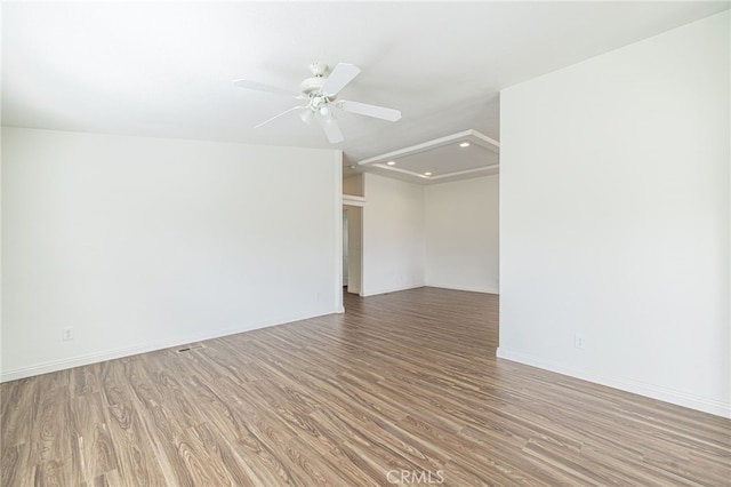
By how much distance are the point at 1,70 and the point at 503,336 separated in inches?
185

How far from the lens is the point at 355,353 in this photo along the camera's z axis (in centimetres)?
348

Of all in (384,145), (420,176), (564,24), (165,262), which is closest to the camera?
(564,24)

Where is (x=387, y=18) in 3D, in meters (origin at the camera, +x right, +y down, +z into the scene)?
(0.14, -1.40, 1.95)

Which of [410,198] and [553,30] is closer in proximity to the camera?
[553,30]

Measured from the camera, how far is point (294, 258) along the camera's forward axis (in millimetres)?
4934

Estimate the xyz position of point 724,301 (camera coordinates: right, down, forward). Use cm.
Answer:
(245, 39, 213)

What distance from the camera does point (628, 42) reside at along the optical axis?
240 centimetres

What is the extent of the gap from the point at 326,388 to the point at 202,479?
1.14m

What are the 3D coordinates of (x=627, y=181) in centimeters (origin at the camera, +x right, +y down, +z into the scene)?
(210, -50, 250)

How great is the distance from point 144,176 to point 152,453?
3.07m

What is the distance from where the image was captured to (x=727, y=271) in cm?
212

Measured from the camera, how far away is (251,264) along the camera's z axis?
14.9 ft

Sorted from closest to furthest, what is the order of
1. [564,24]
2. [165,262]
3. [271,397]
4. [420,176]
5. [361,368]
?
[564,24] → [271,397] → [361,368] → [165,262] → [420,176]

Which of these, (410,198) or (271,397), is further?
(410,198)

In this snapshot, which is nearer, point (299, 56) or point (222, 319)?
point (299, 56)

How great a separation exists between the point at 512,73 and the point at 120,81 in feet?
10.8

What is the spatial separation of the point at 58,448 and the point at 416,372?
2631 millimetres

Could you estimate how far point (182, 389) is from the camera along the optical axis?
2721 millimetres

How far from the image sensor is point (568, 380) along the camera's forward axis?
8.95 feet

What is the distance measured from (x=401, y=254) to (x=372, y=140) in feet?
12.4

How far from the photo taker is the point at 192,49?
2.16 m

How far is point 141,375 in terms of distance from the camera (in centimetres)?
303
